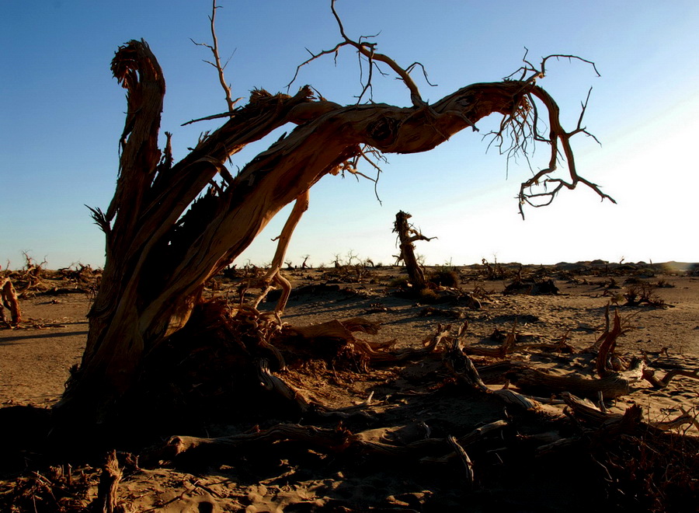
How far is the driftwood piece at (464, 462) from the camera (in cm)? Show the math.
Edge pixels: (448, 435), (473, 484)
True span ≈ 39.4 cm
Span in pixels = √((473 - 448)² + (484 - 435)²) = 55 px
Focal length ≈ 480 px
Distance = focal length · true span / span in pixels = 480 · 39.4 / 55 = 343.9 cm
